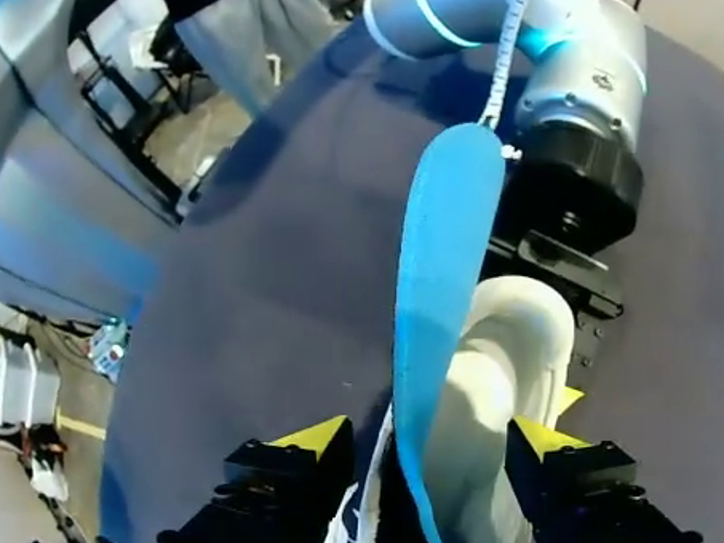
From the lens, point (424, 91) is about 0.316 metres away.
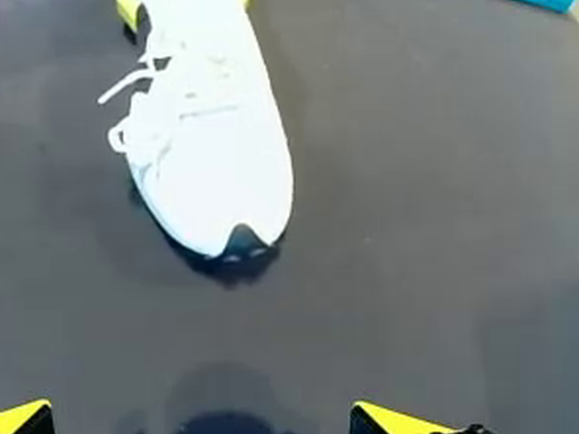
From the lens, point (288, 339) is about 0.255 metres away.
